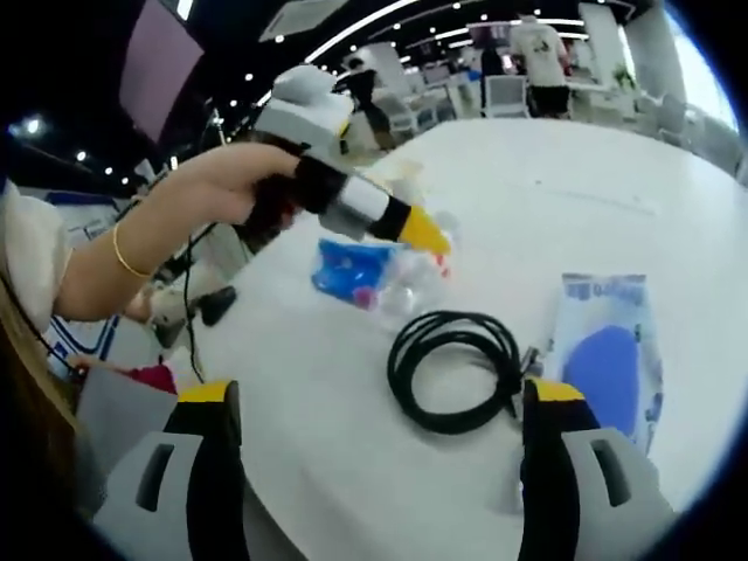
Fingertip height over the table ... 7.9 centimetres
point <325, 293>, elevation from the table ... 0.0 centimetres
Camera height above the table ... 20.1 centimetres
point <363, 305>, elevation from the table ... 0.0 centimetres
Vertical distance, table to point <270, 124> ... 21.8 centimetres
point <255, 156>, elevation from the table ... 20.2 centimetres
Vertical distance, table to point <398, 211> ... 12.0 centimetres
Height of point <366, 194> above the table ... 14.4 centimetres
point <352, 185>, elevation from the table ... 15.3 centimetres
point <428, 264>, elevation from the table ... 4.4 centimetres
